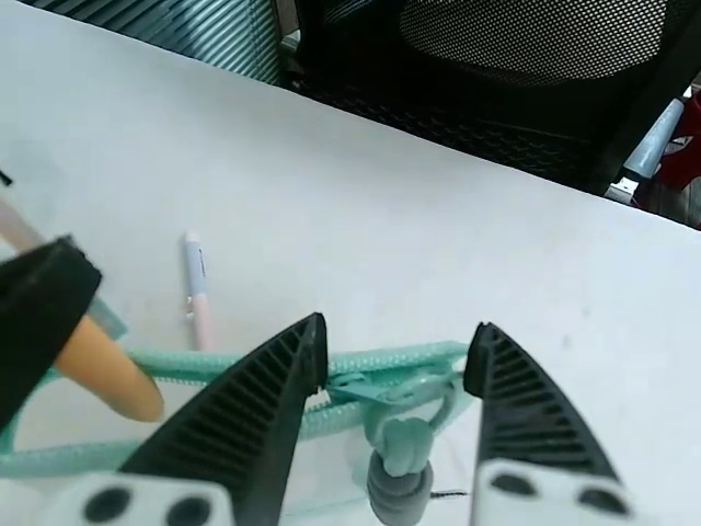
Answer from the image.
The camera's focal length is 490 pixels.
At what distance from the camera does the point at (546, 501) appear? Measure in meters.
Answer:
0.076
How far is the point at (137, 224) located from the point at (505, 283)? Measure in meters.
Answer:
0.251
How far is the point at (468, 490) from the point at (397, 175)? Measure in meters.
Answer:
0.212
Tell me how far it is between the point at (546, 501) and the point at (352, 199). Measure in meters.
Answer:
0.291
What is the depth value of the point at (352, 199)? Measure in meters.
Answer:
0.352
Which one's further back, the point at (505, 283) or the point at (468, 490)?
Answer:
point at (505, 283)
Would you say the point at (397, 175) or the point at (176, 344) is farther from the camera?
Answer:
point at (397, 175)
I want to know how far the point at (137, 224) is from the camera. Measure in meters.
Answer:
0.337
